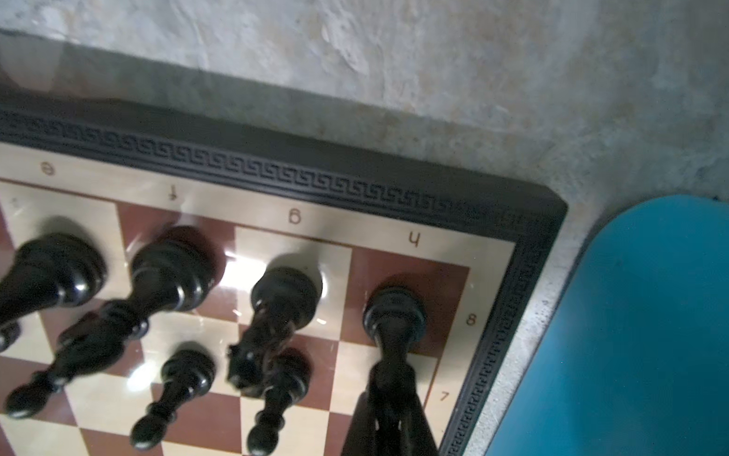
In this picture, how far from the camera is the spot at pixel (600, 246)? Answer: 3.4 inches
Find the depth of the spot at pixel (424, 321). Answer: 3.4 inches
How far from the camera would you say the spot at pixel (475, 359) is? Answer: 3.7 inches
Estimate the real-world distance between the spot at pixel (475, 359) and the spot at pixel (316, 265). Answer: 2.2 inches
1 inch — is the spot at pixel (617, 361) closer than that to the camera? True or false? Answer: false
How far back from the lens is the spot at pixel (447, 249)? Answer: 3.2 inches
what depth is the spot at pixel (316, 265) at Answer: 3.4 inches
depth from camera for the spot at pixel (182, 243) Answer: 3.5 inches
